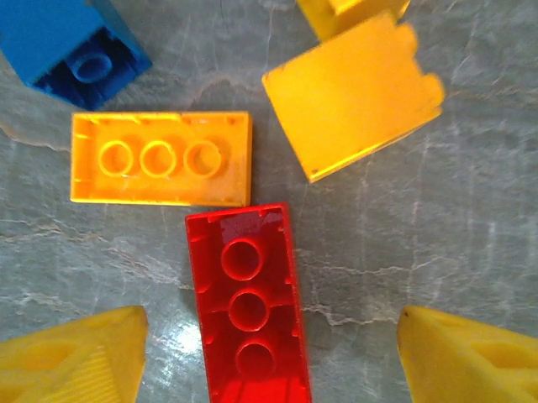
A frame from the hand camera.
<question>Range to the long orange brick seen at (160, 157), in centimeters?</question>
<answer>~11.7 cm</answer>
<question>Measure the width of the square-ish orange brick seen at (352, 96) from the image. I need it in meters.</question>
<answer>~0.039 m</answer>
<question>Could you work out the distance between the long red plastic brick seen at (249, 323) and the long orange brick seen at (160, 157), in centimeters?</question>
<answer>~6.5 cm</answer>
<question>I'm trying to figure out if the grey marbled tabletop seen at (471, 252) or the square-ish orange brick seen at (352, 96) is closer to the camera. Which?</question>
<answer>the square-ish orange brick</answer>
